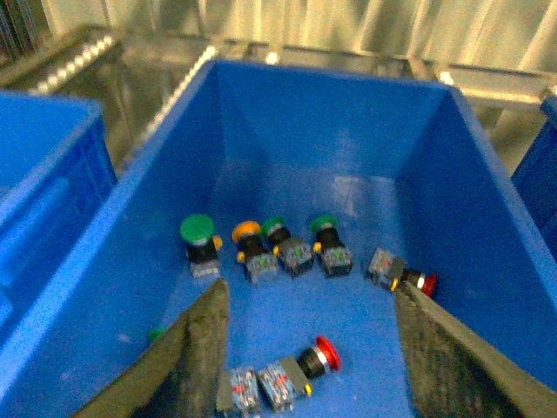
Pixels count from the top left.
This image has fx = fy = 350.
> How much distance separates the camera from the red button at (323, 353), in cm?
I'd say 34 centimeters.
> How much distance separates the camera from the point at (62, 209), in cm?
I'd say 32 centimeters.
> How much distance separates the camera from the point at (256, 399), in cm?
I'd say 30 centimeters.
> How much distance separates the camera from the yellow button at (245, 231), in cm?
I'd say 45 centimeters.
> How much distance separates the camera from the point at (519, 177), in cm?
I'd say 52 centimeters.
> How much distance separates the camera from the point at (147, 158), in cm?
I'd say 32 centimeters.
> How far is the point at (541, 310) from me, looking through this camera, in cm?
Estimated at 25 centimeters.
